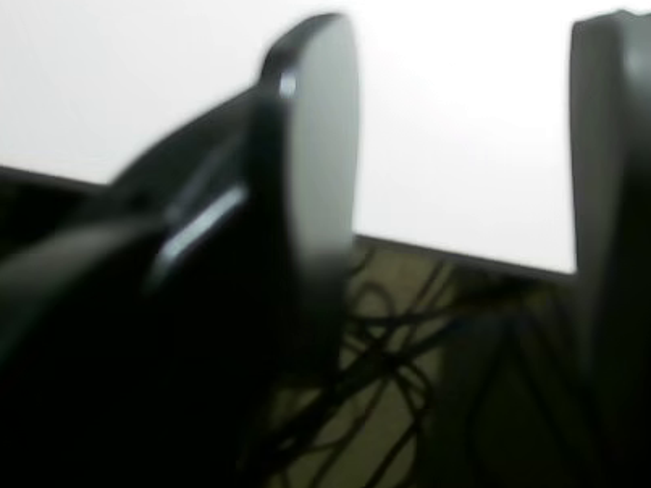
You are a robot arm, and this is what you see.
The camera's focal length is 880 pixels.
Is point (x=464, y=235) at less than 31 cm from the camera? Yes
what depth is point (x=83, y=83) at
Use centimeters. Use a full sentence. From the lens, point (x=83, y=83) is about 19.3 cm away.
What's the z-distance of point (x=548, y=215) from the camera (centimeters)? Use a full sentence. Relative to the camera, point (x=548, y=215) sits at a depth of 17.1 cm.
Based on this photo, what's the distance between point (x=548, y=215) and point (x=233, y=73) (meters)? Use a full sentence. From point (x=548, y=215) to point (x=233, y=73) it is 0.072 m.
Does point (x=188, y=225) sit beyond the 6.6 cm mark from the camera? Yes
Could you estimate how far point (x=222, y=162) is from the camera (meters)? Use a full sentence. The z-distance from the camera to point (x=222, y=162) is 0.093 m.
